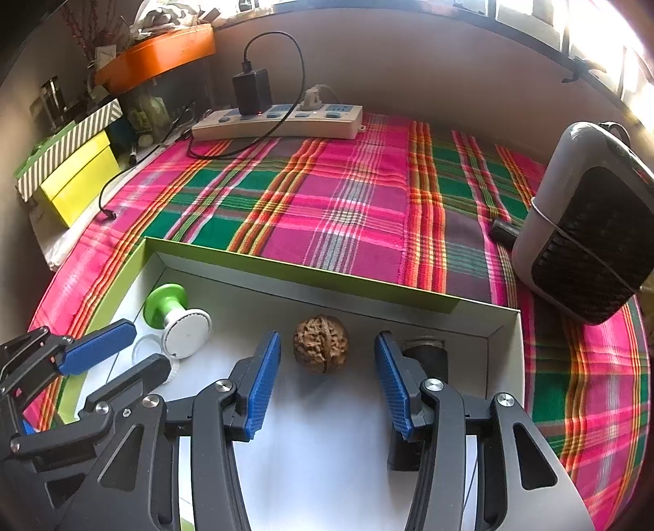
the dark cylinder located at (427, 358) depth: 10.6 centimeters
dist the dark cylinder located at (427, 358) to the walnut located at (320, 343): 5.1 centimeters
the point at (147, 202) depth (from camera): 23.4 centimeters
the walnut located at (320, 343) camera depth: 11.3 centimeters
depth to the point at (389, 457): 9.6 centimeters
the point at (333, 84) depth (from camera): 34.8 centimeters
nearest to cam (the point at (166, 105)|the point at (145, 201)): the point at (145, 201)
